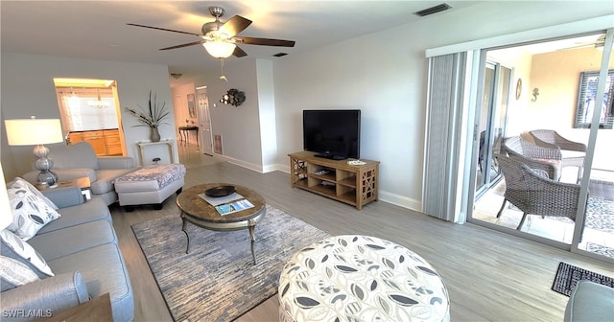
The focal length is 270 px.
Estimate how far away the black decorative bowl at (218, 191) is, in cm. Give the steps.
Opposite edges: (204, 193), (235, 188)
True span ≈ 32.8 cm
Span in the image = √((235 - 204)² + (193 - 188)²) = 31 px
Distance from the camera = focal length · true span / span in the image = 270 · 32.8 / 31 = 285.7 cm
